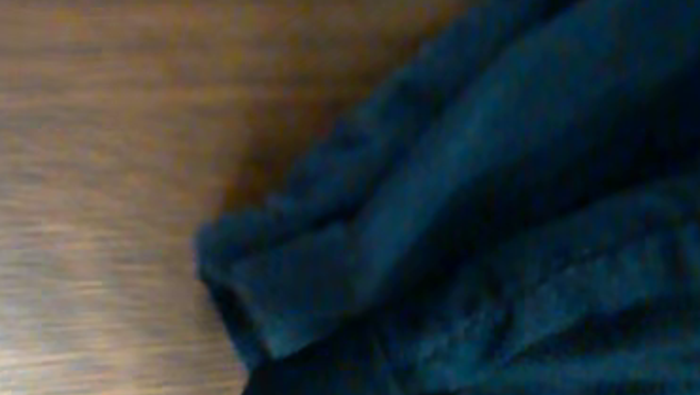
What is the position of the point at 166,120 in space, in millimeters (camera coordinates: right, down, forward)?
(-29, -12, 95)

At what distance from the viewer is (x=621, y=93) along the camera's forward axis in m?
0.104

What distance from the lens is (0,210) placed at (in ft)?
0.303

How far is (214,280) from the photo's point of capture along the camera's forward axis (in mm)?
100

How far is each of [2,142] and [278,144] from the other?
0.141 feet

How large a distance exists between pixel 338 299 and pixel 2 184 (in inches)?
2.25

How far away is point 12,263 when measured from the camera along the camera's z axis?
0.095m

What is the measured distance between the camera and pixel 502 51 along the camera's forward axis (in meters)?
0.099

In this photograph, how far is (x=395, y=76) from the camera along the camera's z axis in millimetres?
100

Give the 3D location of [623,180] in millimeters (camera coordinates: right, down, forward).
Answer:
(46, -3, 110)

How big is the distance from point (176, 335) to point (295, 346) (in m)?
0.022

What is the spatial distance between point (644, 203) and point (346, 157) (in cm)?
5.2

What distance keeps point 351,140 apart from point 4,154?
0.179ft

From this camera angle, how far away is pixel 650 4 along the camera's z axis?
0.101 meters

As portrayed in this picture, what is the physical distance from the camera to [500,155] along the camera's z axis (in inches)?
4.00

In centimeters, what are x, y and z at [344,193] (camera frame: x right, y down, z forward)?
(-0.1, -0.1, 10.0)

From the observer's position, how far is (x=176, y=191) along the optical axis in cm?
9.8
